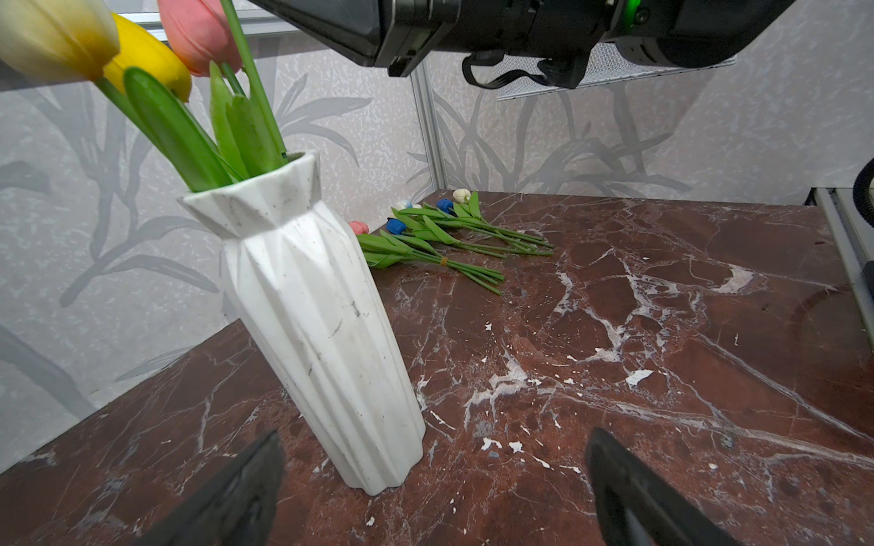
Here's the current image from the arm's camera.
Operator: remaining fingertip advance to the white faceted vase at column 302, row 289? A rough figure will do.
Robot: Around 8 cm
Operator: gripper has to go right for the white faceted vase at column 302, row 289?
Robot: No
